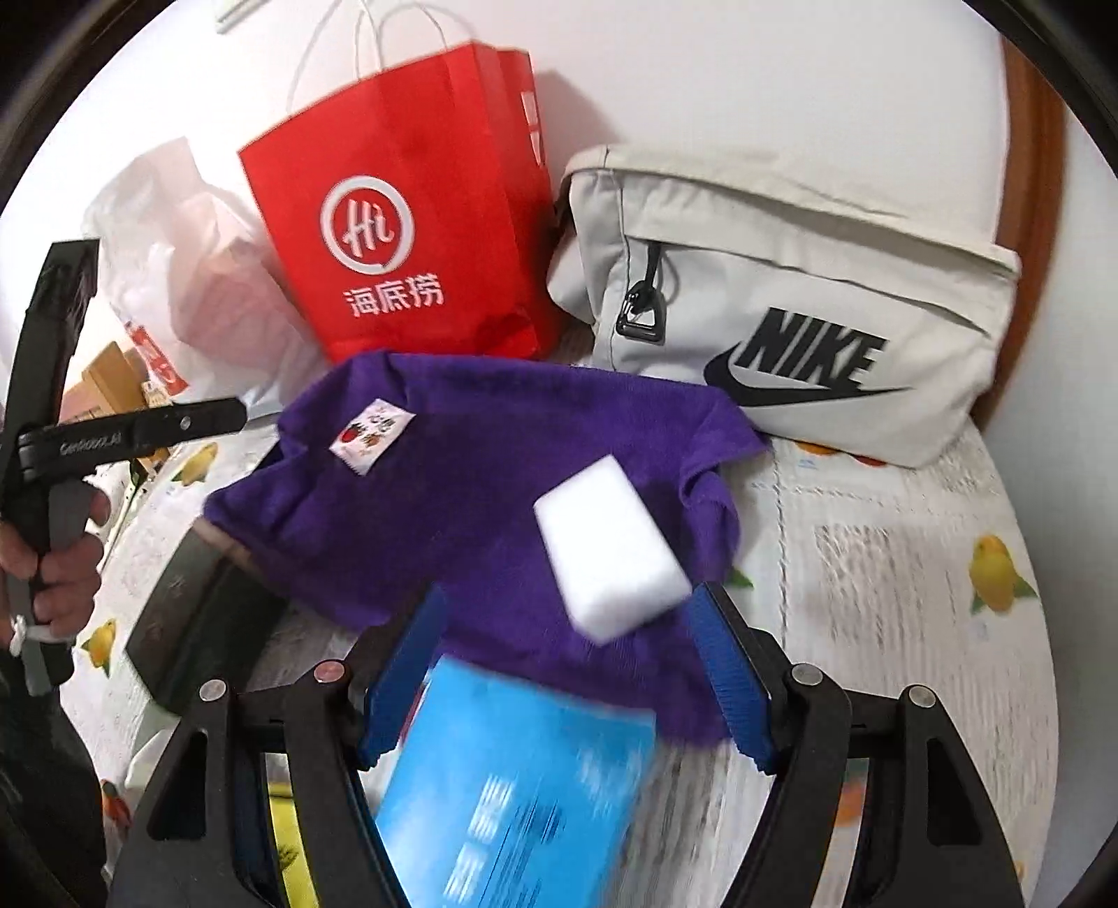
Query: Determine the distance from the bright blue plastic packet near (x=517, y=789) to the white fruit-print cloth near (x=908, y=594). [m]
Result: approx. 0.234 m
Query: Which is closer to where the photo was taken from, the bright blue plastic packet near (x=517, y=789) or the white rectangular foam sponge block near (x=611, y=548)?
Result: the bright blue plastic packet
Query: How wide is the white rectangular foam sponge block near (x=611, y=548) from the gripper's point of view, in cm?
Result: approx. 5.1 cm
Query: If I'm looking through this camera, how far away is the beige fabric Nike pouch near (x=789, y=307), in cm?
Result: approx. 21.0 cm
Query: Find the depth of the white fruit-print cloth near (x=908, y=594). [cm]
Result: approx. 18.9 cm
